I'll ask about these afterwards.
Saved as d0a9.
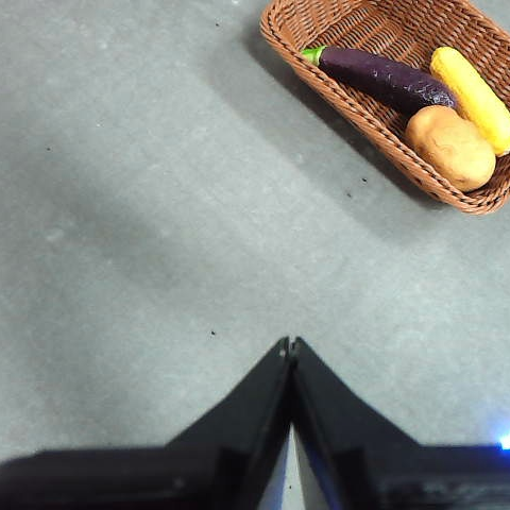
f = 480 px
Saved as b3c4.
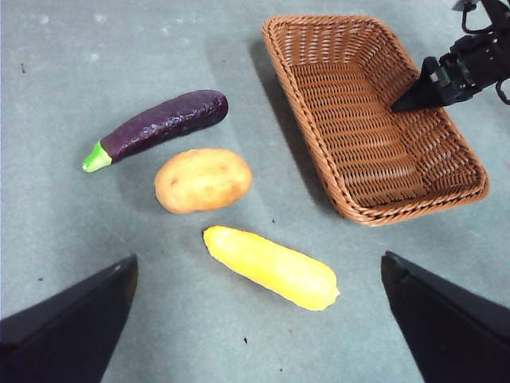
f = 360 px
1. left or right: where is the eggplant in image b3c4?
left
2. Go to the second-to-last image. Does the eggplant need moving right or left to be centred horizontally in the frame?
left
